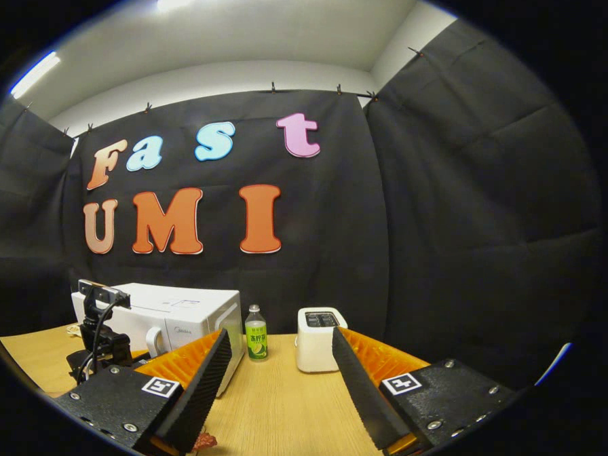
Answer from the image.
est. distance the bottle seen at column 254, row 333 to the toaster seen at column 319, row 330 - 200 millimeters.
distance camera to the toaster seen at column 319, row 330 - 460 millimeters.
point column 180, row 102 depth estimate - 873 millimeters.
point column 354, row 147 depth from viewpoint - 923 millimeters.
